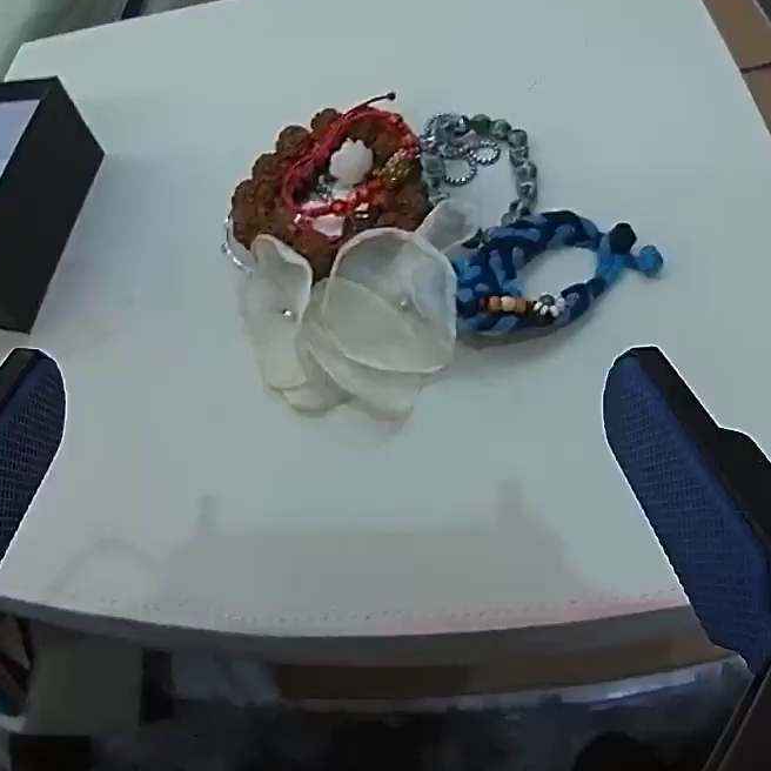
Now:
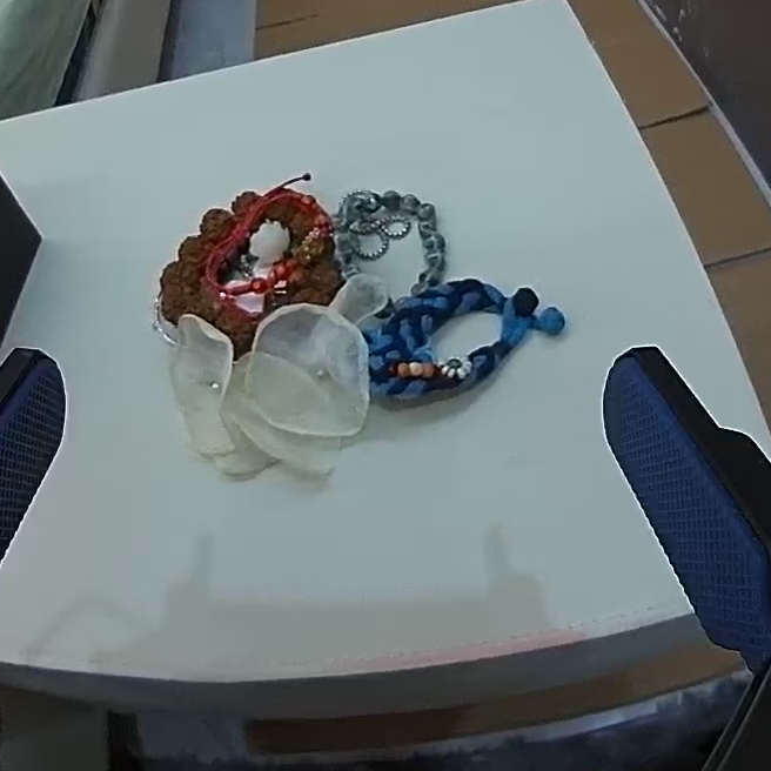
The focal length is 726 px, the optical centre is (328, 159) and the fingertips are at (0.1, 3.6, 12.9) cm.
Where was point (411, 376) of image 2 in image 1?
[503, 311]
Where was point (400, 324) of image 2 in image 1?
[489, 255]
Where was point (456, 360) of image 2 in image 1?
[549, 296]
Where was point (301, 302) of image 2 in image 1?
[385, 226]
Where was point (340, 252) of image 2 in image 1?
[428, 175]
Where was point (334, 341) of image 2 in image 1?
[420, 270]
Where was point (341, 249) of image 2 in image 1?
[429, 172]
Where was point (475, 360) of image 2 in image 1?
[568, 297]
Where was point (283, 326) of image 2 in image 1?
[366, 251]
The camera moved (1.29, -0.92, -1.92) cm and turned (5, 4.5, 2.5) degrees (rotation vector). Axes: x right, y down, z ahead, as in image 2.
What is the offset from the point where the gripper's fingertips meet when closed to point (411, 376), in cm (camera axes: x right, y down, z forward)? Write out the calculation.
Match in image 1: (503, 311)
Lens distortion: small
Corrected for the turn = (503, 311) rotated by (-5, -4.5, -2.5) degrees = (455, 369)
Shift in x = 455 - 411 = 44 px
Pixels from centre = 455 - 328 = 127 px
Depth = (focal length × move right - pixels from centre × move ahead) / shift = (726 × 1.29 - 127 × (-1.92)) / 44 = (936.54 - (-243.84)) / 44 = 1180.38 / 44 = 26.8 cm
Right of the camera ≈ 3.2 cm
Down from the camera ≈ 8.3 cm
From the fingertips = (right, down, depth) - fingertips = (3.2, 8.3, 26.8) - (0.1, 3.6, 12.9) = (3.1, 4.7, 13.9) cm
Between the fingers? no
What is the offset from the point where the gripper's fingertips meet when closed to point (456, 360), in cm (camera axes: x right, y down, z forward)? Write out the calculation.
Match in image 1: (549, 296)
Lens distortion: too large to triangulate
Estimated depth ≈ 26.7 cm
Right of the camera ≈ 4.9 cm
Down from the camera ≈ 7.7 cm
From the fingertips = (right, down, depth) - fingertips = (4.9, 7.7, 26.7) - (0.1, 3.6, 12.9) = (4.8, 4.1, 13.8) cm
Between the fingers? no
